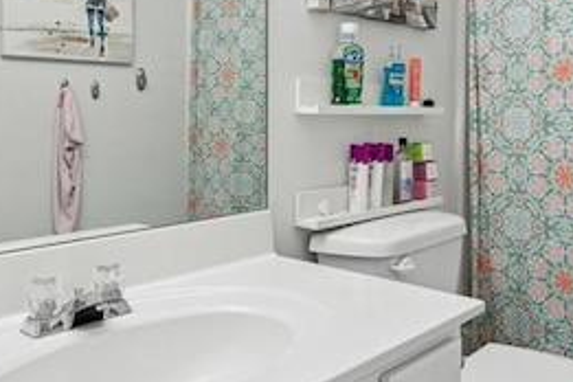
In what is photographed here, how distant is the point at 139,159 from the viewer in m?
1.22

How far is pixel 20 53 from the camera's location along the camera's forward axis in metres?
1.04

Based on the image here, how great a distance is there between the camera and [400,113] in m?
1.63

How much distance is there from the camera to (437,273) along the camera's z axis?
161cm

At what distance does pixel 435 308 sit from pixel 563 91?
3.36ft

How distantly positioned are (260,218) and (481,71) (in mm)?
957

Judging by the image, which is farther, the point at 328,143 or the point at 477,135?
the point at 477,135

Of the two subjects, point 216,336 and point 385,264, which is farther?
point 385,264

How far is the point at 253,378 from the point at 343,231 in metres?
0.75

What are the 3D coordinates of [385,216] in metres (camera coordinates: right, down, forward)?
(0.27, 0.06, 1.64)

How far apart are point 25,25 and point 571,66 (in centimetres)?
140

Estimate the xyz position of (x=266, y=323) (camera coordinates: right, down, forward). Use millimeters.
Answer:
(-22, 208, 1054)

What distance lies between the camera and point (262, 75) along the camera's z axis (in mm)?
1390

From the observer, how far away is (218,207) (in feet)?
4.40

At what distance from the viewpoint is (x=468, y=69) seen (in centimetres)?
196

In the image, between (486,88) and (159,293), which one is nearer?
(159,293)

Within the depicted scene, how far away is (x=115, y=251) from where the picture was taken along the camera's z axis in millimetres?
1169

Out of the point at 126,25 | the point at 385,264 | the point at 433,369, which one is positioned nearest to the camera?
the point at 433,369

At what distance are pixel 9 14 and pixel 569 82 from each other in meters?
1.41

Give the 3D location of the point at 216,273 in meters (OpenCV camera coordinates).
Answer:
(-0.12, 0.15, 1.28)

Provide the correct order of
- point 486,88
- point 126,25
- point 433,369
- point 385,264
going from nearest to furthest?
point 433,369, point 126,25, point 385,264, point 486,88

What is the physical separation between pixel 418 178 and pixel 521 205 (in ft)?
1.22

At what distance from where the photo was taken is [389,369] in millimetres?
889
